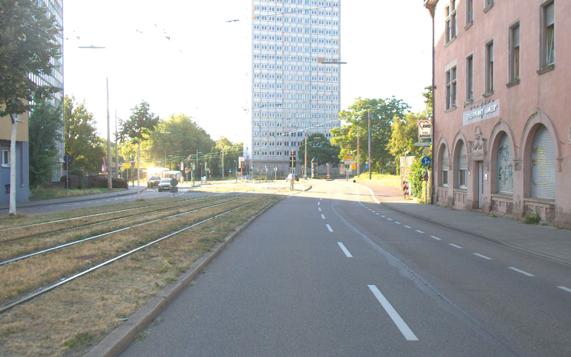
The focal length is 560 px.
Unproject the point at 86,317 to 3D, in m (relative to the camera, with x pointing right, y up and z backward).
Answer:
(-2.02, -1.35, -5.73)

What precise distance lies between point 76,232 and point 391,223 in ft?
39.9

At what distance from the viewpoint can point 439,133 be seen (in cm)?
3312

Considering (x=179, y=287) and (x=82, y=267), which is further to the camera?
(x=82, y=267)

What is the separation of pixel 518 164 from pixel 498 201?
286 cm

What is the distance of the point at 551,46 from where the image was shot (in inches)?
737

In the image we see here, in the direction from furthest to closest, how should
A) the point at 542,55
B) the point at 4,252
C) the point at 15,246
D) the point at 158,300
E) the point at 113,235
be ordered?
the point at 542,55 → the point at 113,235 → the point at 15,246 → the point at 4,252 → the point at 158,300

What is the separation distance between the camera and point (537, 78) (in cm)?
1899

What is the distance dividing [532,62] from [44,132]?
3522 cm

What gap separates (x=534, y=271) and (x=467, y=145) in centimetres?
1820

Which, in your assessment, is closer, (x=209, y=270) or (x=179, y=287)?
(x=179, y=287)

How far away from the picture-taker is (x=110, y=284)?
24.7ft

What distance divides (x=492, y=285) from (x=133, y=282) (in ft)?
17.6

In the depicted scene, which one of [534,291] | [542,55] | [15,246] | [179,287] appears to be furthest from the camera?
[542,55]

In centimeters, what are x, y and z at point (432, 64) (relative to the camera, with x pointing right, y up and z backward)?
(915, 676, -3451)

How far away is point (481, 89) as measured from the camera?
2517 centimetres

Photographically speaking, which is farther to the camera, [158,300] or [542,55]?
[542,55]

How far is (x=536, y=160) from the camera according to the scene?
19.8 meters

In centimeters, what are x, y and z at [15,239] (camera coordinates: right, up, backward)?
(-609, -131, -1275)

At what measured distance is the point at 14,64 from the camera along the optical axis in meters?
19.3

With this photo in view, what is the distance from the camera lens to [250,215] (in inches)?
904

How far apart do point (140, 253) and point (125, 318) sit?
4805 mm

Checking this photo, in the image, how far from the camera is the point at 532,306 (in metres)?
7.13
